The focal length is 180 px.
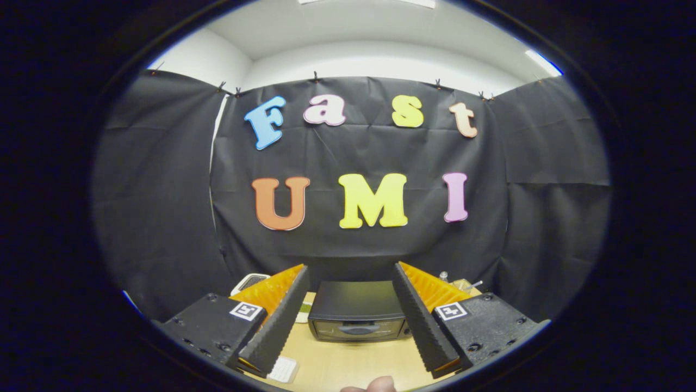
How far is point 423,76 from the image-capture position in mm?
907

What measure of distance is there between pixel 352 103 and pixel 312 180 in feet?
1.897

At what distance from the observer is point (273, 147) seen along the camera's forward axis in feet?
2.891

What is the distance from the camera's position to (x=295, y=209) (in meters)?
0.868

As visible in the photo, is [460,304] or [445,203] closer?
[460,304]

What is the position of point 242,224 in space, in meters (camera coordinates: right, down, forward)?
(-0.594, 0.137, 0.827)

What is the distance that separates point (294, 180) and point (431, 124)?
0.905 metres

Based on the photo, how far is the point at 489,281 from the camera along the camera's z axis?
0.862 m

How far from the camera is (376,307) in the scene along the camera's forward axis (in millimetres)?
428

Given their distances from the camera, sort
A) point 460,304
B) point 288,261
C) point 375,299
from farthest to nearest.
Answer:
point 288,261
point 375,299
point 460,304

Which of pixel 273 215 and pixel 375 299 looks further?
pixel 273 215

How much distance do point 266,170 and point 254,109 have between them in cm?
50.2

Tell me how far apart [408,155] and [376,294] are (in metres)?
0.797

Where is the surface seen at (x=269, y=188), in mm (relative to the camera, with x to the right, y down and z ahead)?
(-443, -91, 868)

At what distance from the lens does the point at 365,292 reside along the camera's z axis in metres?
0.514

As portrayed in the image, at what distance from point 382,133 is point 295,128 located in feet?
1.598

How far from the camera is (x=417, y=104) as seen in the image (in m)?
0.918

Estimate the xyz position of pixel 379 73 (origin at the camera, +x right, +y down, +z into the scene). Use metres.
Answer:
(0.188, -1.023, 0.902)

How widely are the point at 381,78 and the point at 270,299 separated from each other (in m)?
1.314

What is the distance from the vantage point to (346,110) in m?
0.897

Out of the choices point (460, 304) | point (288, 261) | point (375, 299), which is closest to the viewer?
point (460, 304)

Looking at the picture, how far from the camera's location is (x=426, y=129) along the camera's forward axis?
0.925m

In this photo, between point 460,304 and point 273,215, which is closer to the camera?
point 460,304
